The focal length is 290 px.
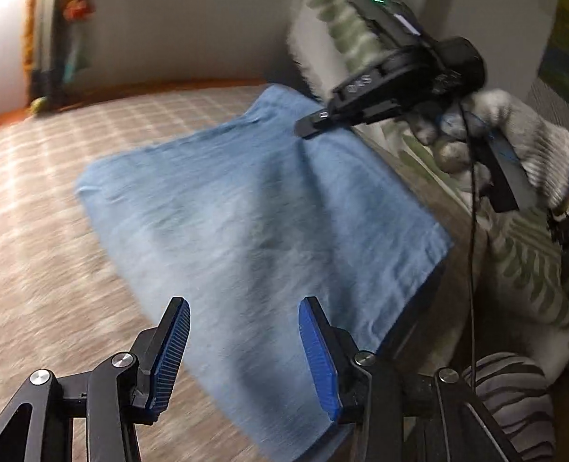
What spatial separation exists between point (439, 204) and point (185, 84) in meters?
0.513

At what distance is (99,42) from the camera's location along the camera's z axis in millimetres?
335

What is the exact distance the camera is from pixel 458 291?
284 millimetres

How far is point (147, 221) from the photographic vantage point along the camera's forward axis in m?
0.197

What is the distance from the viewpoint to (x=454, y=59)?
0.478ft

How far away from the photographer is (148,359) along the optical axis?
0.233ft

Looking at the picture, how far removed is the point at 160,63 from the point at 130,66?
0.062 meters

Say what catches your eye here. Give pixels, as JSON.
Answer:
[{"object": "light blue denim pants", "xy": [252, 217]}]

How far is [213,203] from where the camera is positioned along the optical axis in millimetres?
222

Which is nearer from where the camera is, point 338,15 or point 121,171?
point 121,171

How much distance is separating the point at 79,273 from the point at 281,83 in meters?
0.688

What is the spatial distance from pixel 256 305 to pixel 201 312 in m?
0.035

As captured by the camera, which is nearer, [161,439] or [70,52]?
[161,439]

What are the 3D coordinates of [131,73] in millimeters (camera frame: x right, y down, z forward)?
(-275, -297, 421)

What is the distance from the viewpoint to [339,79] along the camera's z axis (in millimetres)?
557

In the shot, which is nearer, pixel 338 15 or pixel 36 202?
pixel 36 202

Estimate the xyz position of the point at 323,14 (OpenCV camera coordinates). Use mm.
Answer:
(105, -480, 510)

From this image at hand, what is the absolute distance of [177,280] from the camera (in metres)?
0.176
